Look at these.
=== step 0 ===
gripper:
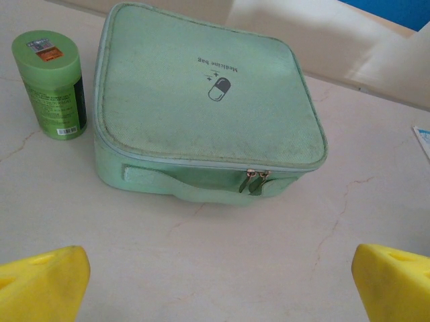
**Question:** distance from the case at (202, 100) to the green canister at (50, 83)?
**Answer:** 14.0 centimeters

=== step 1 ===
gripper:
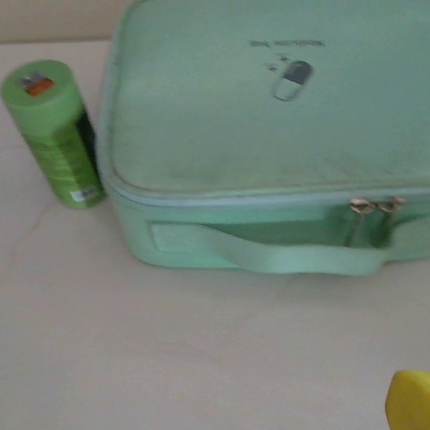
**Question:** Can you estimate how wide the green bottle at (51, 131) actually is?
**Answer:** 4.5 centimeters

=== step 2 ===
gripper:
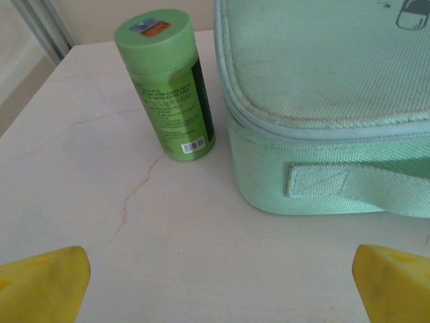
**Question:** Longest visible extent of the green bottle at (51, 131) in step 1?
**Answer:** 11.3 centimeters

